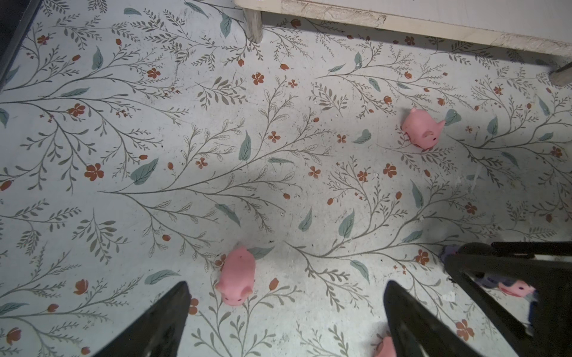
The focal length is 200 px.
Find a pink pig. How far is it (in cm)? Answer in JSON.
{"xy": [235, 285], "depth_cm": 17.4}
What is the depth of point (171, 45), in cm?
26.0
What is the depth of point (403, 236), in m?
0.225
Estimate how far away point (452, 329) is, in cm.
20.5
